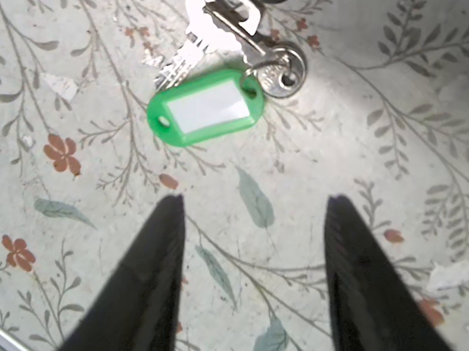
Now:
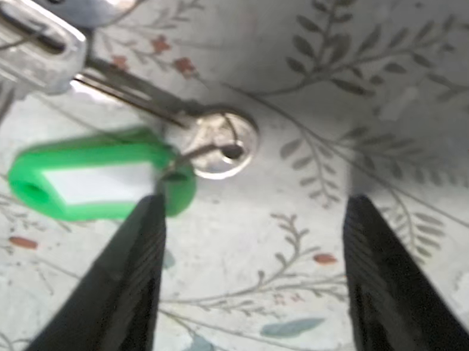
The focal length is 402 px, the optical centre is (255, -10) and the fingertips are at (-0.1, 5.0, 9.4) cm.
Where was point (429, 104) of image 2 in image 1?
out of view
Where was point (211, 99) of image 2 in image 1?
[325, 68]
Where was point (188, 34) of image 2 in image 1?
[319, 19]
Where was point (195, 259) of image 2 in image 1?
[290, 220]
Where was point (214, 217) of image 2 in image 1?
[311, 176]
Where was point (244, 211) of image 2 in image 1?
[334, 173]
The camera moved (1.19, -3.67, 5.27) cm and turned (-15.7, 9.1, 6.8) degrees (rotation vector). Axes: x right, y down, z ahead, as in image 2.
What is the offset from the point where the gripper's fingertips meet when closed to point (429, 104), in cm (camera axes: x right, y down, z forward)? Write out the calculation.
Match in image 1: out of view, so can't triangulate
Depth ≈ 8.5 cm
Right of the camera = (x - centre x) · depth / focal length = (429 - 255) · 8.5 / 402 = 3.7 cm
Down from the camera = (y - centre y) · depth / focal length = (104 - (-10)) · 8.5 / 402 = 2.4 cm
Offset = (right, down, depth) - fingertips = (3.7, 2.4, 8.5) - (-0.1, 5.0, 9.4) = (3.8, -2.6, -0.9) cm
If I closed now, would that point be between the fingertips? no
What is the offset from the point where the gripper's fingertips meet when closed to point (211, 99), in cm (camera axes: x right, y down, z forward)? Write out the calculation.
Match in image 1: (325, 68)
Lens distortion: small
Corrected for the turn = (325, 68) rotated by (15.7, -9.1, -6.8) degrees = (262, -48)
Shift in y = -48 - 99 = -147 px
Pixels from centre = -48 - (-10) = -38 px
Depth = (focal length · move down - pixels from centre · move ahead) / shift = (402 · (-3.67) - (-38) · 5.27) / (-147) = (-1475.34 - (-200.26)) / (-147) = -1275.08 / (-147) = 8.7 cm
Right of the camera ≈ -1.0 cm
Down from the camera ≈ 2.2 cm
Offset = (right, down, depth) - fingertips = (-1.0, 2.2, 8.7) - (-0.1, 5.0, 9.4) = (-0.9, -2.8, -0.7) cm
If I closed now, would that point be between the fingertips? no
